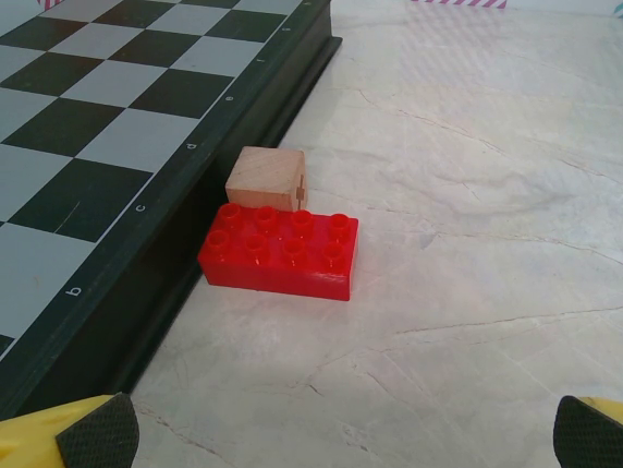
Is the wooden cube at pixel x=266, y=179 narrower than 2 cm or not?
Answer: no
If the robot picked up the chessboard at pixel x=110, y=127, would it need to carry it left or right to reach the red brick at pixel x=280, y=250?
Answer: right
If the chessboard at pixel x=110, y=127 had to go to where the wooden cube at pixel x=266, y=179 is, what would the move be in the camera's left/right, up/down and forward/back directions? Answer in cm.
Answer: right by 7.4 cm, down by 2.6 cm, back by 0.8 cm
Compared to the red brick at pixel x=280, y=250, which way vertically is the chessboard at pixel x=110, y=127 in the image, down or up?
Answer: up
